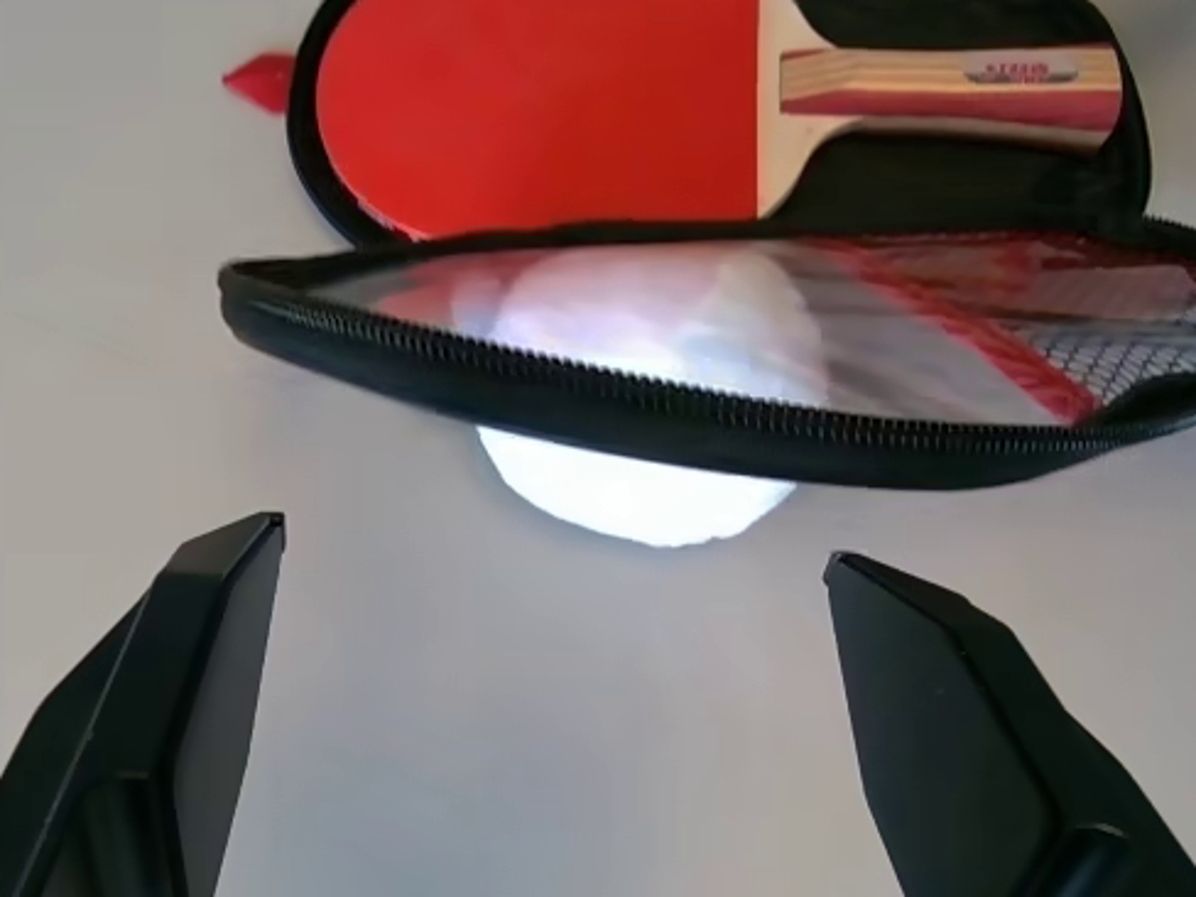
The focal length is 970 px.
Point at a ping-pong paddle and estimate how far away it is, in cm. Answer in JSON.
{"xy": [528, 74], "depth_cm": 32.4}
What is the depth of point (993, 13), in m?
0.311
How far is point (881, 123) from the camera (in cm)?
30.2
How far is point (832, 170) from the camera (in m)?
0.302
